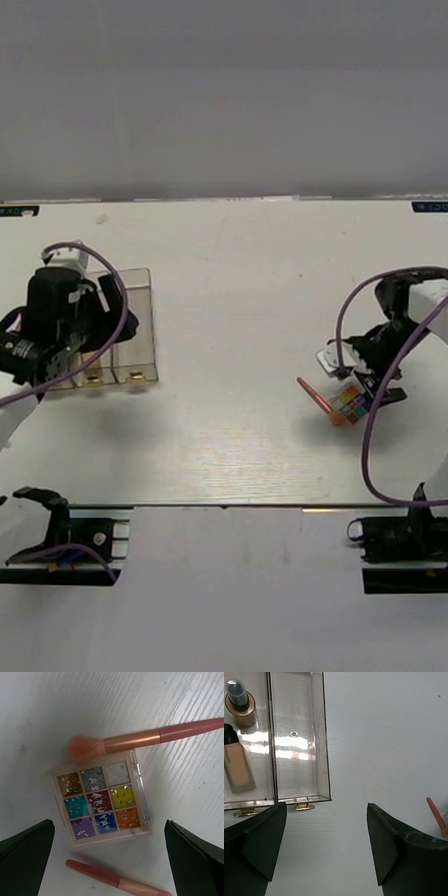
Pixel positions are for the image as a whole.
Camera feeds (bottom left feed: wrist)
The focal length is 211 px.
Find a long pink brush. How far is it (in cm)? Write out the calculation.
Pixel: (149, 737)
Opposite edges: (68, 749), (205, 733)
Apparent span = sqrt((205 - 68)^2 + (749 - 733)^2) = 138 px
Real span: about 10.1 cm
Distance = focal length * real span / apparent span = 211 * 10.1 / 138 = 15.4 cm
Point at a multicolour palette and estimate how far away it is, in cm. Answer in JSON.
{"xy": [100, 805], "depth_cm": 17.0}
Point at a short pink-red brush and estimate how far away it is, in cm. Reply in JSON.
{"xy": [117, 882], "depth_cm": 19.1}
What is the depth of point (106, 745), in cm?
15.3
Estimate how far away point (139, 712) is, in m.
0.15
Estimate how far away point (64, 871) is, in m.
0.20
